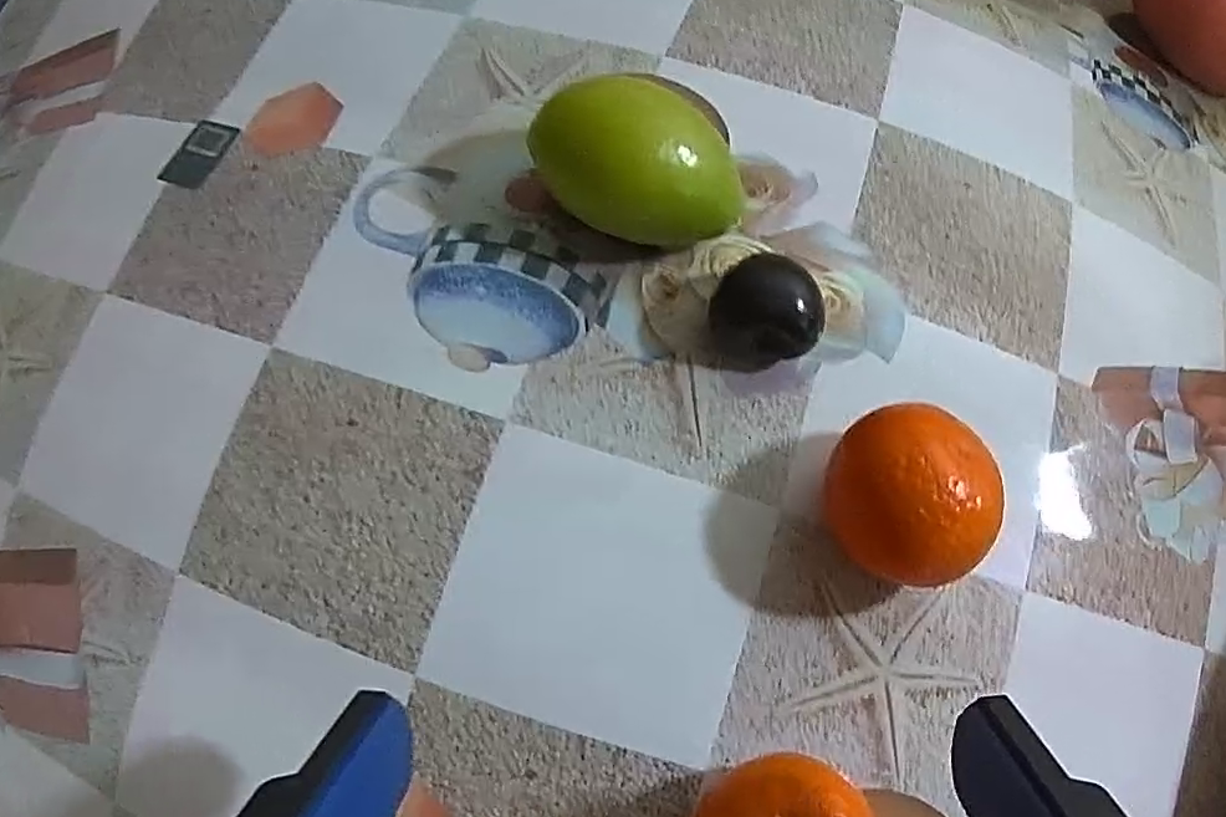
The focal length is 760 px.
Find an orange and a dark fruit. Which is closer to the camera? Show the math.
Orange: pixel (909, 483), depth ≈ 14.5 cm
Dark fruit: pixel (764, 315), depth ≈ 16.6 cm
Depths: 14.5 < 16.6
Closer to the camera: orange
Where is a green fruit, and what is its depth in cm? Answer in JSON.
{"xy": [626, 152], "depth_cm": 15.9}
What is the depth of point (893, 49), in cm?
21.2
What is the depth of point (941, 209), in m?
0.20
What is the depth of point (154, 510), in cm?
15.8
